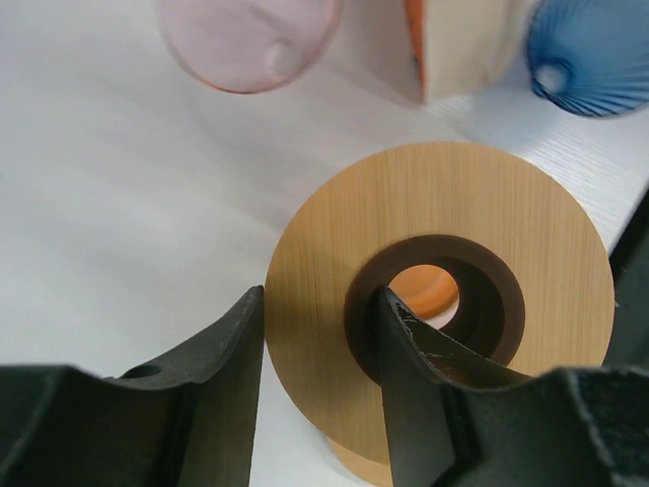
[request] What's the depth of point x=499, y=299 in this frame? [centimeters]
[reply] 13.8
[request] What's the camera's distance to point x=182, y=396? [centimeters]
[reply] 6.1
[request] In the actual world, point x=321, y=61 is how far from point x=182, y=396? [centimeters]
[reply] 32.6
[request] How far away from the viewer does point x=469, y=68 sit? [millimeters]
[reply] 286
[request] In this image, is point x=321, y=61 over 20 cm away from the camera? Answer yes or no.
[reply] Yes
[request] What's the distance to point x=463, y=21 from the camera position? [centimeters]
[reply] 25.0
